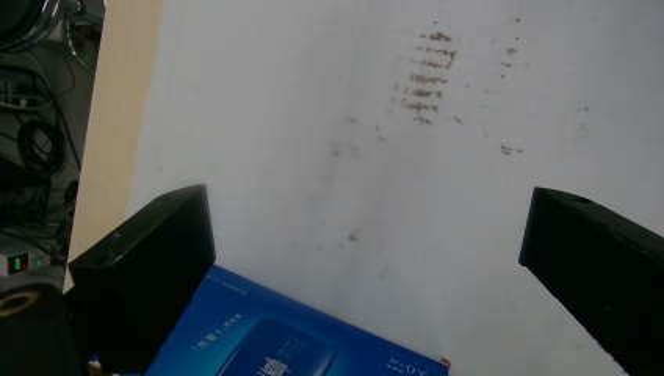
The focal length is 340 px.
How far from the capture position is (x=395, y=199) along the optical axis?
29.0 cm

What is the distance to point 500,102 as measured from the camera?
26.2 cm

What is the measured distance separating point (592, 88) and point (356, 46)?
7.10 inches

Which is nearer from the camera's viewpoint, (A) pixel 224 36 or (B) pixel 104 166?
(A) pixel 224 36

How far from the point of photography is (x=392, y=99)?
0.28m

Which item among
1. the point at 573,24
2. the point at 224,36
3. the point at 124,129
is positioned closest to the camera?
the point at 573,24

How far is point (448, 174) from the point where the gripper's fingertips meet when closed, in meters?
0.18

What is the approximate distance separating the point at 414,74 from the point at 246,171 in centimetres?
17.4

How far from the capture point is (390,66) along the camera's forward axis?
0.919 ft

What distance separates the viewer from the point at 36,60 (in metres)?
1.24

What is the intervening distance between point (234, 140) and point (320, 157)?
0.288ft

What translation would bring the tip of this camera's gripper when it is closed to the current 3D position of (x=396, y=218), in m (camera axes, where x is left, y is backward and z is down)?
(-0.046, -0.178, 0.018)

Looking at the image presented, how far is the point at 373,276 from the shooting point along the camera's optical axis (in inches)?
11.89

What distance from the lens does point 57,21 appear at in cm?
76.1

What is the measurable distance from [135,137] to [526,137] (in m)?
0.38

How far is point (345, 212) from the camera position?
0.994ft

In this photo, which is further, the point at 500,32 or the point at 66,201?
the point at 66,201

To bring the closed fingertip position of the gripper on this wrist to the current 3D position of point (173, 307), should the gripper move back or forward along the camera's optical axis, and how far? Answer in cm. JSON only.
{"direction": "back", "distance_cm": 3.5}

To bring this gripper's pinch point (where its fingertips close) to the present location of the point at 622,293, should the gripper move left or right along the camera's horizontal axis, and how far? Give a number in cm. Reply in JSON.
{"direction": "right", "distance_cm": 4.8}

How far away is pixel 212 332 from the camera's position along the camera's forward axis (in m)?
0.25

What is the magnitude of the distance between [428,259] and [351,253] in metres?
0.07

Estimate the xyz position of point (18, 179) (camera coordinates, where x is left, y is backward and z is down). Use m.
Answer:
(1.154, -1.239, -0.033)

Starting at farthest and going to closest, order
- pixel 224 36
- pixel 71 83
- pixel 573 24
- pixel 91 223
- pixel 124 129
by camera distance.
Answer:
pixel 71 83, pixel 91 223, pixel 124 129, pixel 224 36, pixel 573 24

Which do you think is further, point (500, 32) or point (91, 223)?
point (91, 223)

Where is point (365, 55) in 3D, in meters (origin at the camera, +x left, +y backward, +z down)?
(-0.028, -0.285, -0.111)

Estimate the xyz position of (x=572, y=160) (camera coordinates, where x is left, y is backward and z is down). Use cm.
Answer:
(-18.0, -25.3, -2.1)

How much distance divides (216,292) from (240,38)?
23.1cm
